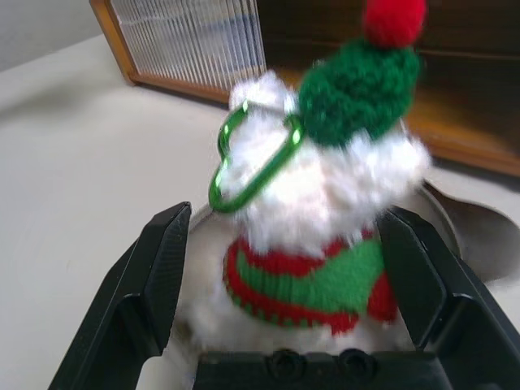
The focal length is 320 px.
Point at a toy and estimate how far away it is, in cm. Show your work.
Location: (318, 158)
Endpoints: (222, 163), (415, 187)
Span in the image = √((415 - 222)² + (187 - 163)²) = 194 px
Physical span ≈ 6.0 cm
Distance from the camera = focal length × physical span / span in the image = 320 × 6.0 / 194 = 9.9 cm
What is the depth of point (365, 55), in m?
0.09
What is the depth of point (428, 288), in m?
0.07
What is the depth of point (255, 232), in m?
0.11
